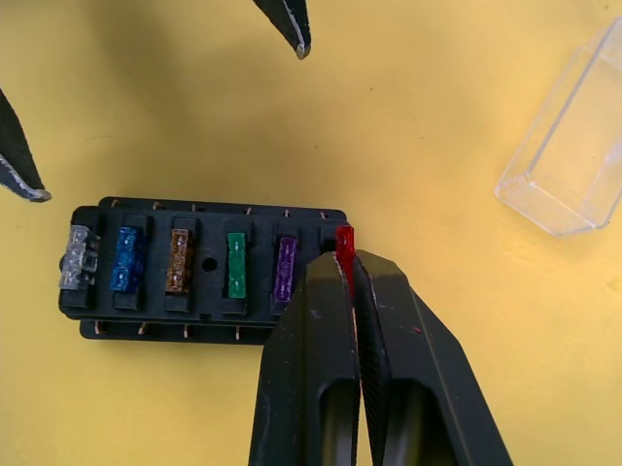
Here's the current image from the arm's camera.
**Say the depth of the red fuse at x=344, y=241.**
105 mm

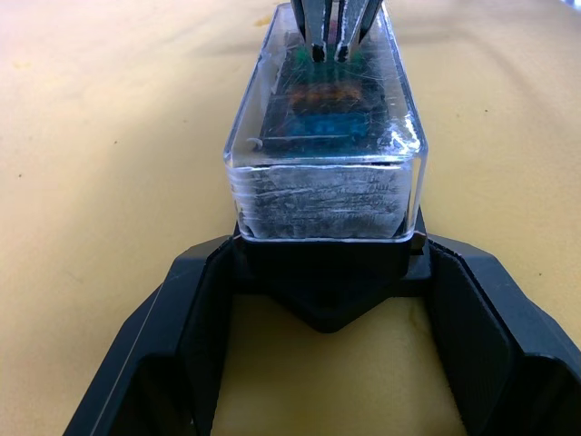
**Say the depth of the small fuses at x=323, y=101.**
81 mm

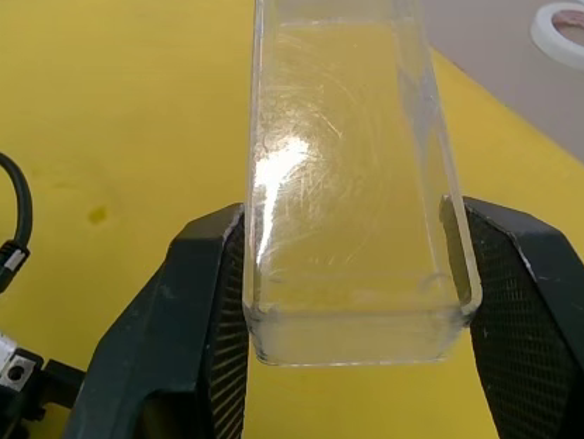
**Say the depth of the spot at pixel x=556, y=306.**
63 mm

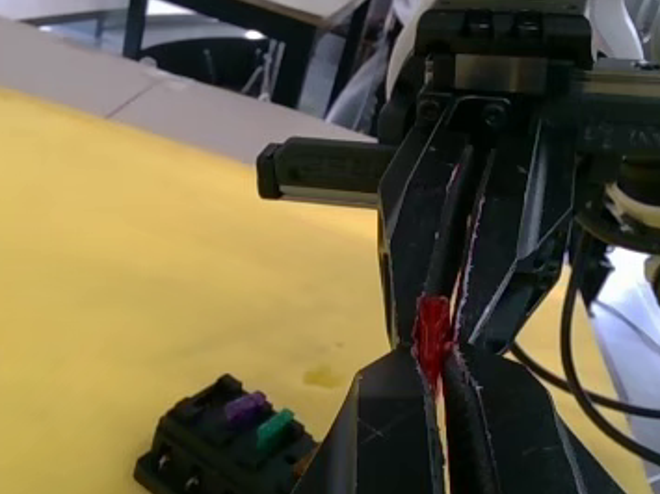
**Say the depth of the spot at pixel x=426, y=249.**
116 mm

